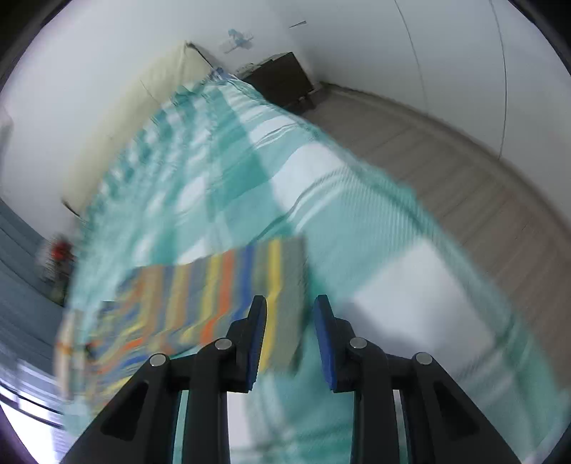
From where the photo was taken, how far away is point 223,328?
17.0 centimetres

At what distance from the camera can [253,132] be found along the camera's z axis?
345 millimetres

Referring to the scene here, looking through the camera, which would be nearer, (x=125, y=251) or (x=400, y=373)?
(x=400, y=373)

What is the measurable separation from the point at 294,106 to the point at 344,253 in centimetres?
149.5

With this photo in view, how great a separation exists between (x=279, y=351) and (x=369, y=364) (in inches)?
3.48

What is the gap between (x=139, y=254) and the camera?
39.4cm

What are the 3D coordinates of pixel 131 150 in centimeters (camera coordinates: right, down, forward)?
(-97.4, -59.5, 101.5)

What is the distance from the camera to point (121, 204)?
0.893 m

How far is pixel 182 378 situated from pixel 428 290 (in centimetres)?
12.3

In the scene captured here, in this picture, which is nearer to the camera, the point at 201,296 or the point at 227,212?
the point at 201,296

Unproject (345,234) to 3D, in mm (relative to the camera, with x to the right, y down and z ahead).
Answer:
(39, -8, 147)

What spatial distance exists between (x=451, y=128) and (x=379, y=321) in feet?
3.367

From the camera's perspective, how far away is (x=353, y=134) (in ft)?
3.143

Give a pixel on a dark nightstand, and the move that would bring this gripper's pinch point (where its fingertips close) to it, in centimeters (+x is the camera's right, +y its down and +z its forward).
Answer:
(282,82), offset (-3.6, -104.4, 95.7)

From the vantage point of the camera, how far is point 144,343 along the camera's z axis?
22.8cm

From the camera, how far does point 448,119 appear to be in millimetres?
622

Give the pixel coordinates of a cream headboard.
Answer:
(136,118)

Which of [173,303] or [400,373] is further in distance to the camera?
[173,303]

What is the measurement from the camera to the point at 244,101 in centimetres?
56.8
